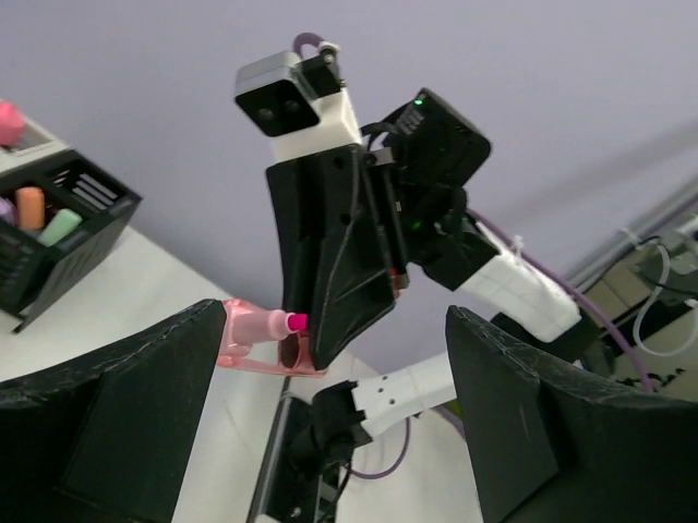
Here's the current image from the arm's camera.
Checking the surface at (351,491) against the surface at (316,170), the farther from the camera turns out to be the surface at (351,491).
The distance between the lens and the surface at (116,219) is 21.3 inches.
The surface at (469,85) sits 25.0 inches from the camera.
The estimated distance from the surface at (351,491) to the surface at (116,219) is 20.6 inches.
